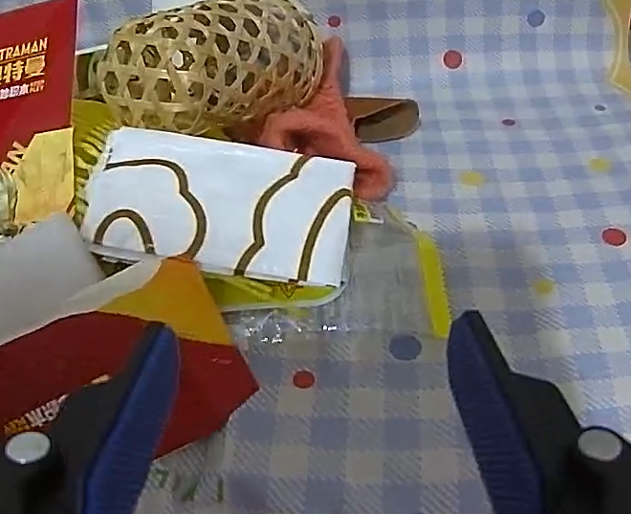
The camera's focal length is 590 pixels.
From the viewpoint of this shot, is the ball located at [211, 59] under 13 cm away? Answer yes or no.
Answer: No
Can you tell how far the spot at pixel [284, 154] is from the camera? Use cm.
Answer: About 28.4 cm from the camera.
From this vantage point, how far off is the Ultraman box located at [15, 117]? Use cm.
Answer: I'd say 26.9 cm.
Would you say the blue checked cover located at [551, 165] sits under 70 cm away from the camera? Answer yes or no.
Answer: Yes
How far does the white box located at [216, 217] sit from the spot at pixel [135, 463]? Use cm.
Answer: Estimated: 17.8 cm.
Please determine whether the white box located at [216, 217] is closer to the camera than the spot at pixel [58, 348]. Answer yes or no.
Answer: No
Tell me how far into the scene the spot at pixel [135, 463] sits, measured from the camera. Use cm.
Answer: The spot at pixel [135, 463] sits about 8.9 cm away.
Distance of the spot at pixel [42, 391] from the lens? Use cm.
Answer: 20.6 cm or so.
